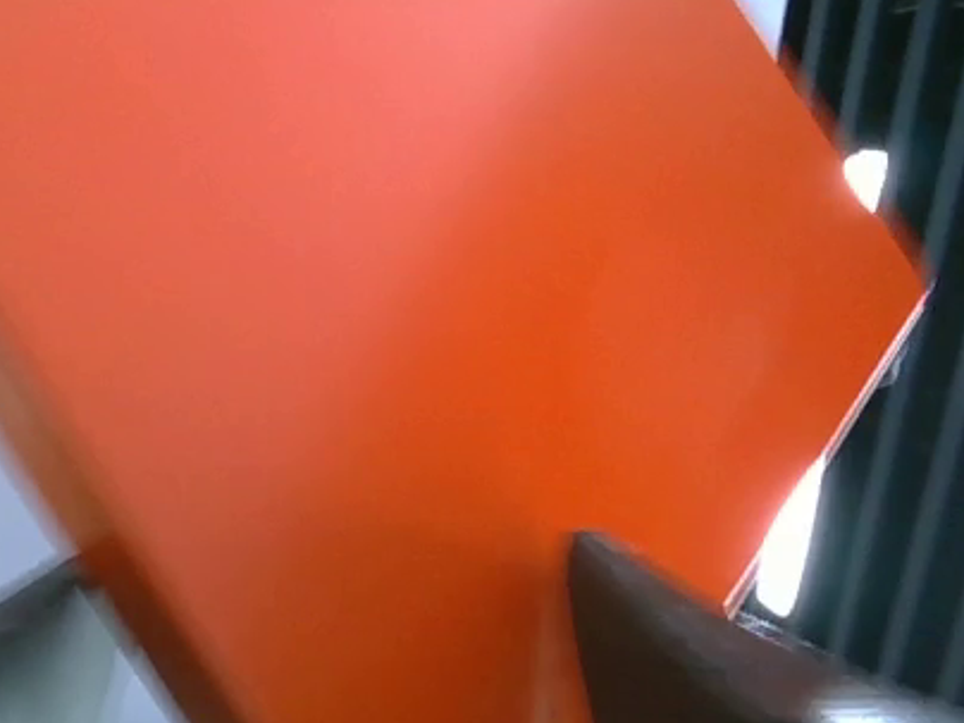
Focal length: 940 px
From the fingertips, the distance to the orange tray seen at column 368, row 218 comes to 51 mm.
